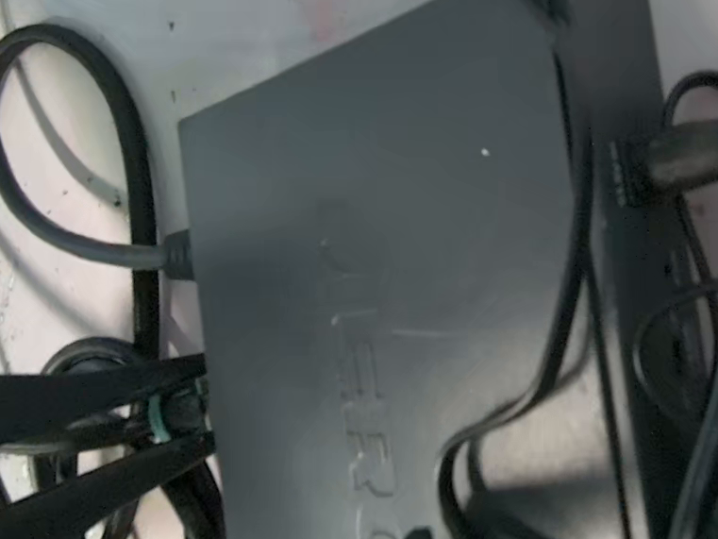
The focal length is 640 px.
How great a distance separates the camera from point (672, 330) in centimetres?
7.8

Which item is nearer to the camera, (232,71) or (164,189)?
(232,71)

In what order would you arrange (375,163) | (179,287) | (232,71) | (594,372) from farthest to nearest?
(179,287), (232,71), (375,163), (594,372)

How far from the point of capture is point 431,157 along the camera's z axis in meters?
0.09

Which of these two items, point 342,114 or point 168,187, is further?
point 168,187

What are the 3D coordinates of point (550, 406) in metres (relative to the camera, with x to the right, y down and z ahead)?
(0.024, 0.017, 0.080)

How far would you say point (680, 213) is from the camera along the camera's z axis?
0.08 meters

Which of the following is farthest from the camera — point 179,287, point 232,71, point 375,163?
point 179,287

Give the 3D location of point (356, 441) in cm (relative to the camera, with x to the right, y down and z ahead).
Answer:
(0.1, 2.6, 11.2)

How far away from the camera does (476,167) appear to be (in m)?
0.09

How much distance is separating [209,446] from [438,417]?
9.1cm

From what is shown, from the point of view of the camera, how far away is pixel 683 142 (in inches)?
2.76

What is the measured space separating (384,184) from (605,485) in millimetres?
51

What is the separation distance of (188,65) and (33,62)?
0.386ft

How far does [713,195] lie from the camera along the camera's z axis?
0.08 meters

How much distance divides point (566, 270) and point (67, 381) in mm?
129

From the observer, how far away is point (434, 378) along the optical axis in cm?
9.5

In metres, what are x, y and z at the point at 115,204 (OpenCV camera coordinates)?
(-0.075, -0.022, 0.248)

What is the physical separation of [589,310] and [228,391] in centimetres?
8.8

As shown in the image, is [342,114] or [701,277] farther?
[342,114]

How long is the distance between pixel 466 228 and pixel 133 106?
0.543ft

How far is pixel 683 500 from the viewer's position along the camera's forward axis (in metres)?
0.07

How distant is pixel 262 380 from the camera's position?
13.4 cm
